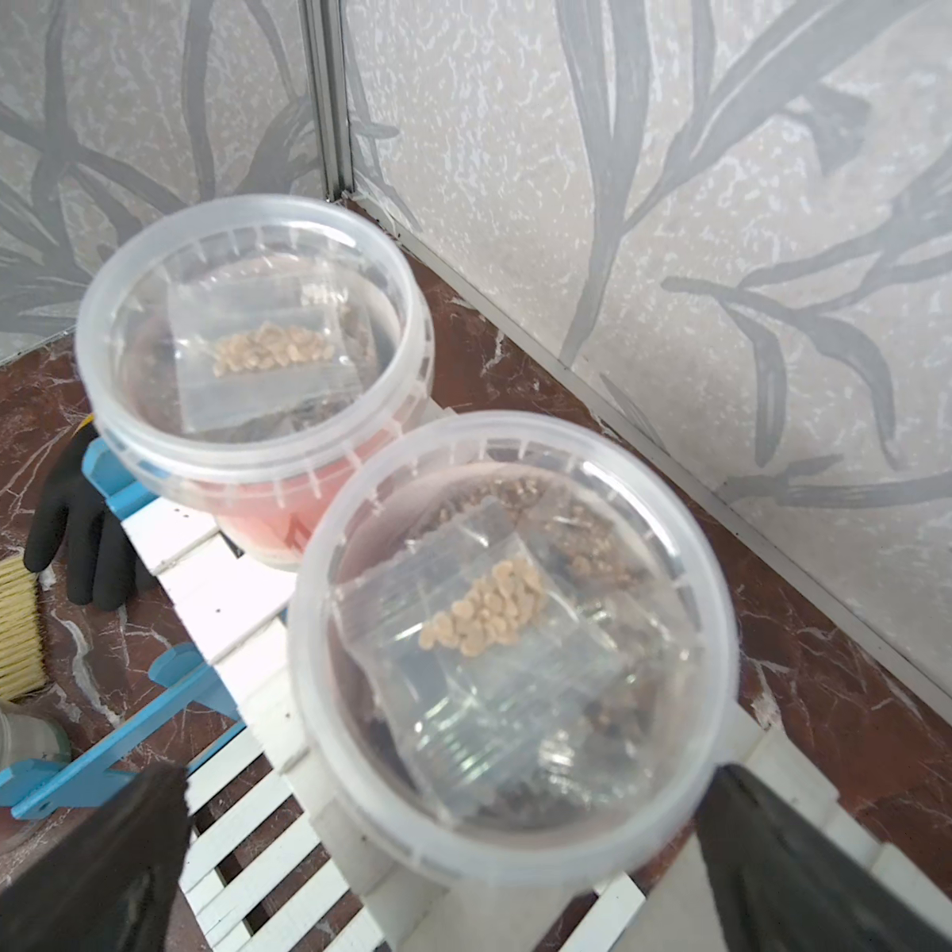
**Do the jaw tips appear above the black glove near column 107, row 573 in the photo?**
No

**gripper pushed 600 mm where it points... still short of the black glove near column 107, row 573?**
No

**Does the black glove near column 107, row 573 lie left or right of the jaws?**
Left

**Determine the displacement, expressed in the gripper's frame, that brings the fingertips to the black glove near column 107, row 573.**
260 mm left, 156 mm down, 274 mm forward

